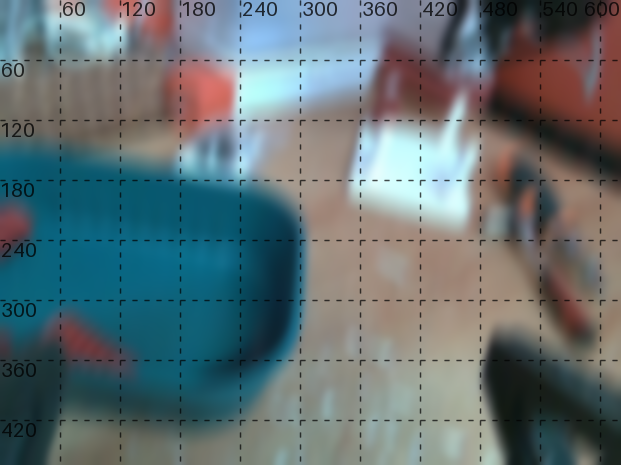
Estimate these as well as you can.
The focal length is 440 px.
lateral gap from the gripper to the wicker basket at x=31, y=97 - left: 210mm
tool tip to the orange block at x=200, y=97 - 389mm
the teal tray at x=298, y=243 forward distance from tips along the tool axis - 161mm
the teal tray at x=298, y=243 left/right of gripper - right
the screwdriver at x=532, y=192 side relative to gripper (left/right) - right
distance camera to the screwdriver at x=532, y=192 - 440mm
